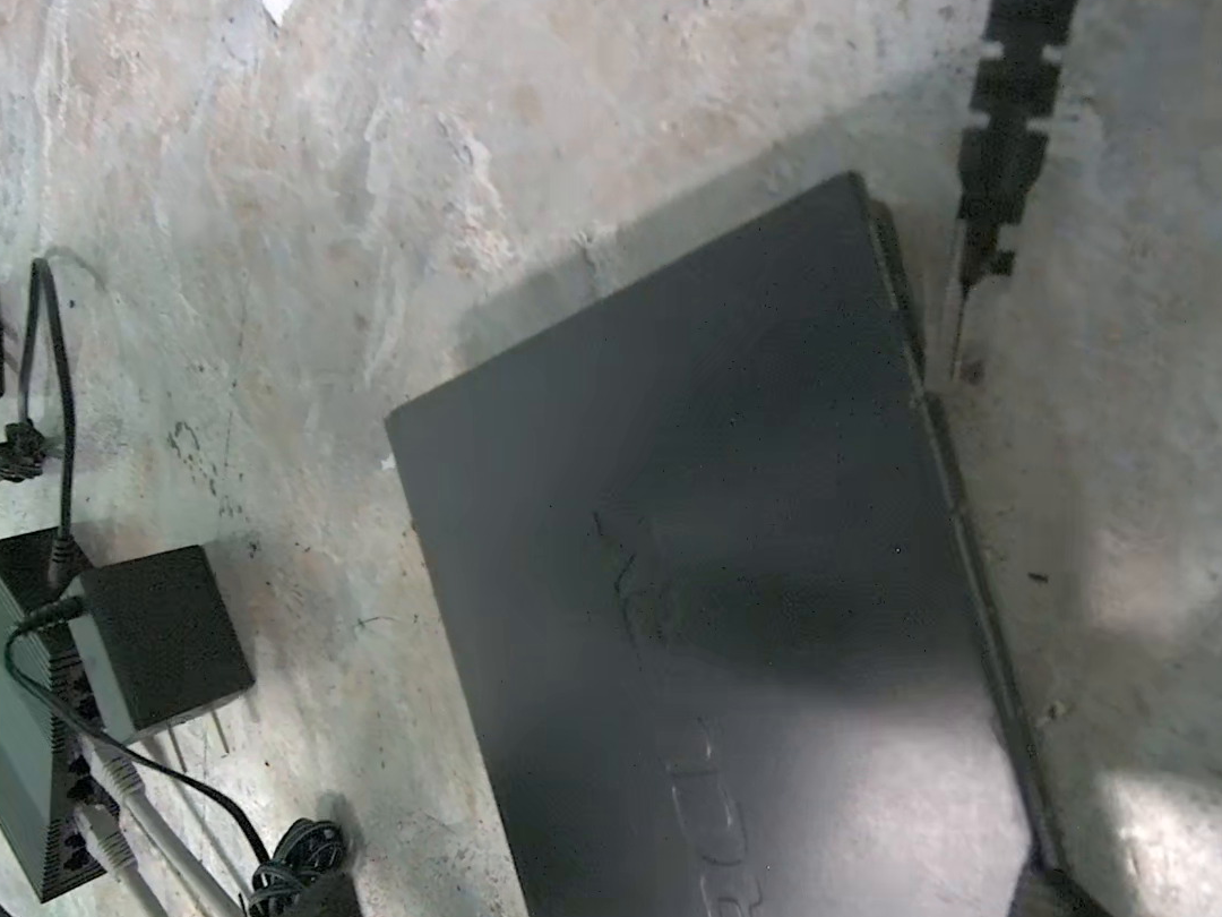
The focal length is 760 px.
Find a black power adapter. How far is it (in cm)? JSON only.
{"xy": [161, 641], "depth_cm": 24.0}
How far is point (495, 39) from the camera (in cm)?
15.3
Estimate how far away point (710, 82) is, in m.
0.129
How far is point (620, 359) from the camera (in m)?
0.119
